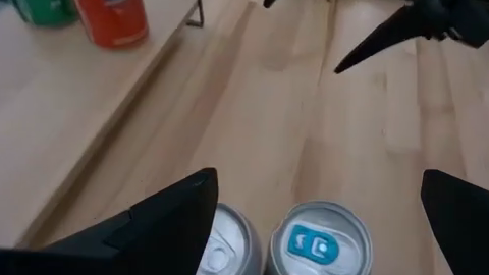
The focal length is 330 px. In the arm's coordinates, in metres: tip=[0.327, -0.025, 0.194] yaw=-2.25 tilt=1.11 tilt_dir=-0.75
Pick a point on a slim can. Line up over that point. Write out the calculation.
Slim can: pixel (319, 262)
Going straight down, the gripper lands at: (295, 265)
Offset right in the image ≈ 0.012 m
Offset up in the image ≈ 0.002 m
Image right, in the arm's axes = (cos(yaw), sin(yaw)) = (cos(-2.25), sin(-2.25)) = (-0.628, -0.778)
Image up, in the arm's axes = (-sin(yaw), cos(yaw)) = (0.778, -0.628)
Move = offset right · image right + offset up · image up = 0.012 · (-0.628, -0.778) + 0.002 · (0.778, -0.628) = (-0.006, -0.011) m
Target = tip + move = (0.327, -0.025) + (-0.006, -0.011) = (0.321, -0.036) m
Length of the move = √((-0.006)² + (-0.011)²) = 0.013 m
Lined up before the move (within 0.02 m)? 0.013 < 0.02, so yes
